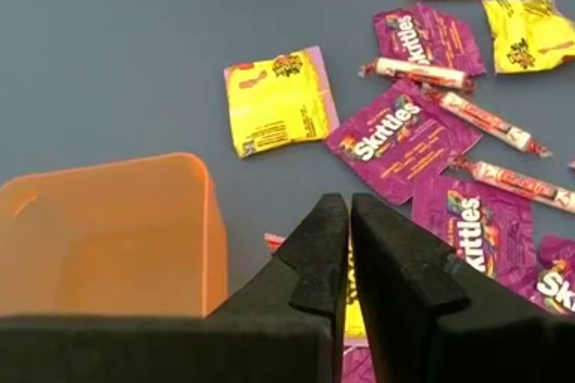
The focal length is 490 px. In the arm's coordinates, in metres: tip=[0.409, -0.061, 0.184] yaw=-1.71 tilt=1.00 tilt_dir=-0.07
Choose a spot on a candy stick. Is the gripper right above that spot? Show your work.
Candy stick: pixel (511, 181)
Going straight down, the gripper lands at: (361, 382)
Error right in the picture ≈ 0.101 m
Error up in the picture ≈ 0.110 m
Picture right, in the arm's axes = (cos(yaw), sin(yaw)) = (cos(-1.71), sin(-1.71)) = (-0.139, -0.990)
Picture up, in the arm's axes = (-sin(yaw), cos(yaw)) = (0.990, -0.139)
Move = error right × picture right + error up × picture up = 0.101 × (-0.139, -0.990) + 0.110 × (0.990, -0.139) = (0.095, -0.115) m
New position = tip + move = (0.409, -0.061) + (0.095, -0.115) = (0.504, -0.176) m
Distance to move = √(0.095² + (-0.115)²) = 0.149 m
Lined up (within 0.02 m)? 0.149 ≥ 0.02, so no
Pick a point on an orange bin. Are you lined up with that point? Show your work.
Orange bin: pixel (102, 242)
Going straight down, the gripper lands at: (361, 382)
Error right in the picture ≈ -0.164 m
Error up in the picture ≈ 0.086 m
Picture right, in the arm's axes = (cos(yaw), sin(yaw)) = (cos(-1.71), sin(-1.71)) = (-0.139, -0.990)
Picture up, in the arm's axes = (-sin(yaw), cos(yaw)) = (0.990, -0.139)
Move = error right × picture right + error up × picture up = -0.164 × (-0.139, -0.990) + 0.086 × (0.990, -0.139) = (0.108, 0.150) m
New position = tip + move = (0.409, -0.061) + (0.108, 0.150) = (0.517, 0.089) m
Distance to move = √(0.108² + 0.150²) = 0.185 m
Lined up (within 0.02 m)? 0.185 ≥ 0.02, so no
